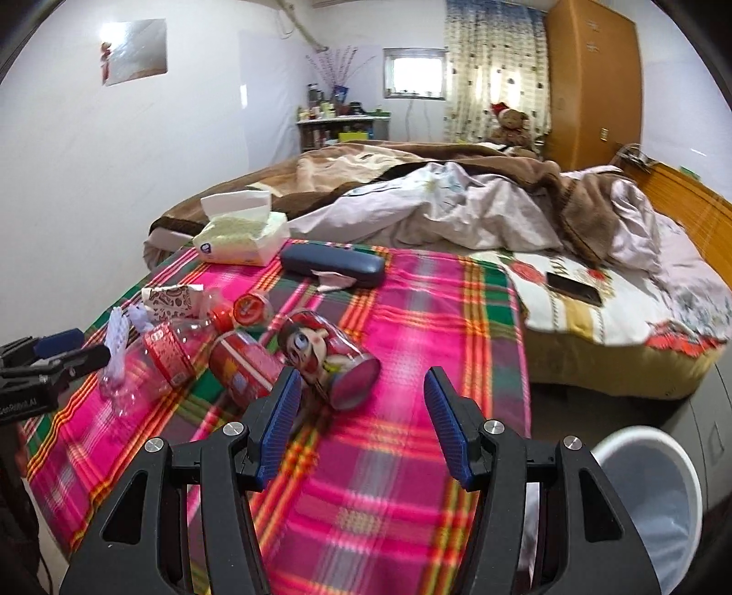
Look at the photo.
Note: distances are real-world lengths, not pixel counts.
| est. distance the spot at (309, 340) to the spot at (391, 358) | 0.084 meters |
| depth at the spot at (519, 201) | 0.620 meters |
| farther object (the spot at (309, 340) | the spot at (594, 250)) | the spot at (594, 250) |
| the spot at (436, 255) or the spot at (519, 187) farther away | the spot at (519, 187) |
| distance between the spot at (258, 129) and the spot at (519, 201) | 1.817 meters |
